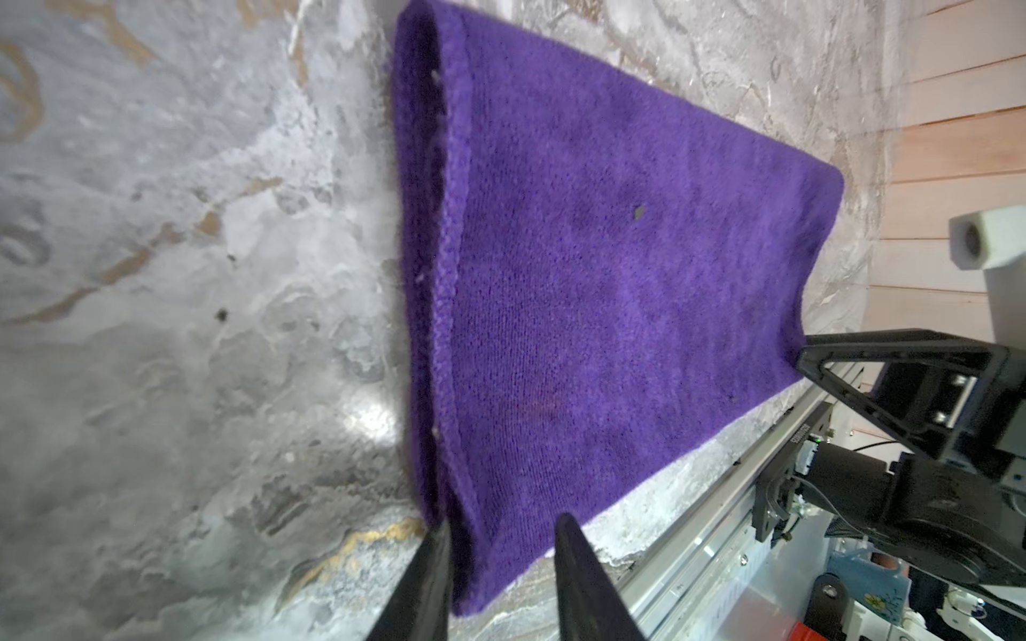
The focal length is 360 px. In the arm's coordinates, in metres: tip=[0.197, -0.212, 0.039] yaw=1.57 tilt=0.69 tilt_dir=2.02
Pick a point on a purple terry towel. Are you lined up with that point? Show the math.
Purple terry towel: at (614, 232)
Spot straight below the gripper: (458, 497)
Offset right in the image ≈ 0.065 m
Offset up in the image ≈ 0.076 m
Image right, in the arm's axes = (cos(yaw), sin(yaw)) = (cos(1.57), sin(1.57)) = (0.001, 1.000)
Image up, in the arm's axes = (-sin(yaw), cos(yaw)) = (-1.000, 0.001)
Move = offset right · image right + offset up · image up = 0.065 · (0.001, 1.000) + 0.076 · (-1.000, 0.001) = (-0.076, 0.065) m
Goal = tip + move = (0.197, -0.212) + (-0.076, 0.065) = (0.121, -0.147) m
Length of the move = √((-0.076)² + 0.065²) = 0.100 m
Lined up (within 0.02 m)? 0.100 ≥ 0.02, so no
